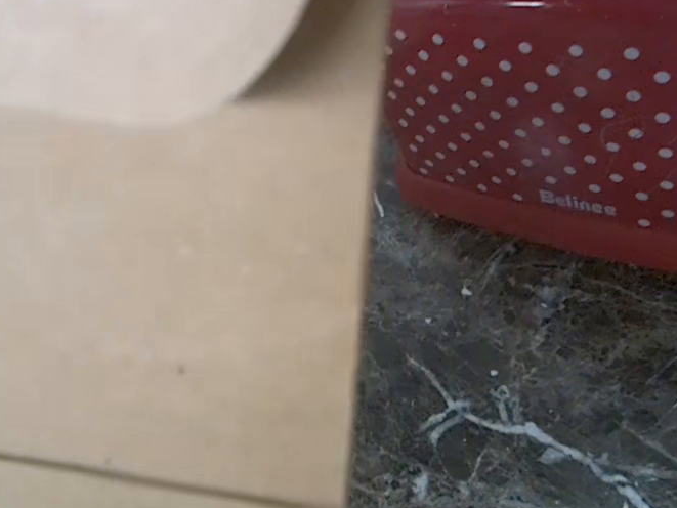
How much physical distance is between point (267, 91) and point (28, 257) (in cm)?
3.4

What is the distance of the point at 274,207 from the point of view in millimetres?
61

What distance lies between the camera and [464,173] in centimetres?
45.7

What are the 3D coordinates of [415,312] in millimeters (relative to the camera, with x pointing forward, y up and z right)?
(484, -35, 49)

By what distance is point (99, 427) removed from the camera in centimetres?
8.7

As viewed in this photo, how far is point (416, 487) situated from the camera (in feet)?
1.392

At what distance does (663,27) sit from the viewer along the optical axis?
0.307 metres

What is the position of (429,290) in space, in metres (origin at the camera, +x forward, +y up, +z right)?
(0.488, -0.021, 0.060)

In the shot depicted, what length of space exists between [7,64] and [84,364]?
39 mm

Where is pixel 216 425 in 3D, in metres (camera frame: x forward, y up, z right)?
(0.083, -0.019, -0.015)

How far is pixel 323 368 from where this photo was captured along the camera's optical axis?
7.4 cm

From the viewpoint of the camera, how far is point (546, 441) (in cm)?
41.4

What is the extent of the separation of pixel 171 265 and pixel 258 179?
0.015 meters

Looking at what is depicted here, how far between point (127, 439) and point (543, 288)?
0.405 meters

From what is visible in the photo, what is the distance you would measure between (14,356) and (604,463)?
376mm

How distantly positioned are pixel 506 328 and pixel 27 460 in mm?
390

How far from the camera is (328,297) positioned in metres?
0.068

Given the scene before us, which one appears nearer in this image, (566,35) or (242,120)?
(242,120)

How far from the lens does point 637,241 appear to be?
0.419 metres

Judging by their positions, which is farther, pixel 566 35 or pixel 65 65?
pixel 566 35
